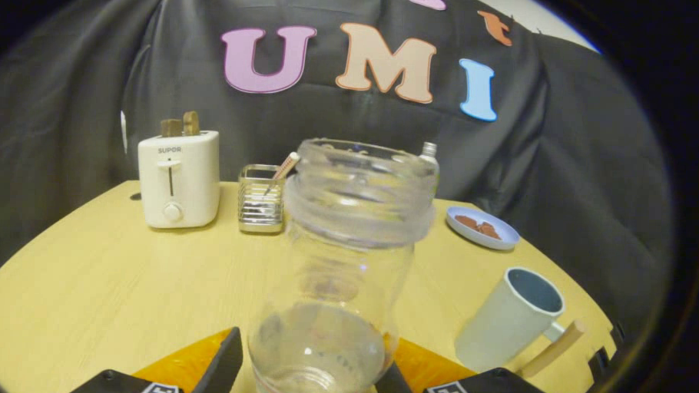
Compared with the spot at column 273, row 117, is the spot at column 159, row 146 closer to the camera?
1) Yes
2) No

1

Verify: the spot at column 149, row 242 has smaller depth from the camera than the spot at column 471, row 327.
1) No
2) Yes

1

Pick the farther one: the spot at column 465, row 294 or the spot at column 129, row 307.
1) the spot at column 129, row 307
2) the spot at column 465, row 294

2

Depth reading at the spot at column 163, row 204?
1) 620mm
2) 300mm
3) 145mm
4) 70mm

2

Distance, the spot at column 159, row 146 to the spot at column 471, row 327?
1) 452mm
2) 762mm

1

Not the pixel distance, the real one: how far is the spot at column 149, row 242 from the spot at column 273, row 117?
1) 1006mm
2) 1803mm
3) 3231mm
4) 561mm

4

